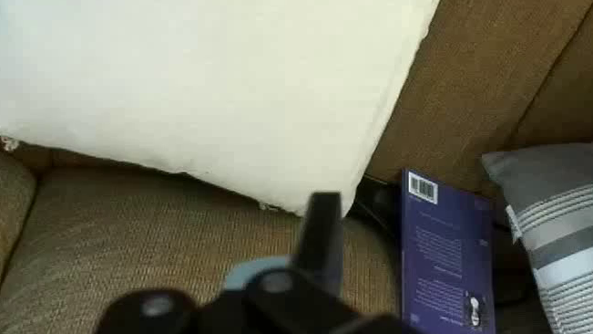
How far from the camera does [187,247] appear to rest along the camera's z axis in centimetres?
75.4

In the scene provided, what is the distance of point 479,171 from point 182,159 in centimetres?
43.2

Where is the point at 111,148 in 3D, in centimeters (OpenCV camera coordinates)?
(-18.4, -2.0, 71.2)

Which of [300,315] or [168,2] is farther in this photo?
[168,2]

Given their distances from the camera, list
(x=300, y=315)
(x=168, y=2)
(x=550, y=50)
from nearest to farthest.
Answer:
(x=300, y=315) → (x=168, y=2) → (x=550, y=50)

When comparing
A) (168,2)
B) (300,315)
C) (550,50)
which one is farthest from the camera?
(550,50)

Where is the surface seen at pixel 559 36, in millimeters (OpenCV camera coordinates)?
(339, -169, 822)

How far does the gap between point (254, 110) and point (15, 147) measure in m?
0.305

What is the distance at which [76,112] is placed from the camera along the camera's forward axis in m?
0.676

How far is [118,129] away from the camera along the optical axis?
0.690 m

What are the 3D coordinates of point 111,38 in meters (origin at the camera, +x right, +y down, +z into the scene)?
(-0.166, -0.118, 0.638)

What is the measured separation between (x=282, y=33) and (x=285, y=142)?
0.120m

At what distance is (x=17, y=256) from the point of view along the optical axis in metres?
0.756

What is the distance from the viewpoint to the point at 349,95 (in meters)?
0.695

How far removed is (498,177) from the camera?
89.0 cm

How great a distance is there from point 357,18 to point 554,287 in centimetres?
42.4

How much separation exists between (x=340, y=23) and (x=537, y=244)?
0.399 meters

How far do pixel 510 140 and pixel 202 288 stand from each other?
466mm

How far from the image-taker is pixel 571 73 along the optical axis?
2.802ft

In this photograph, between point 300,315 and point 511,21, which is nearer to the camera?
point 300,315

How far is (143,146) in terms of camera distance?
27.75 inches

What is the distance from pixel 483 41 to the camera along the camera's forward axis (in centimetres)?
81.6
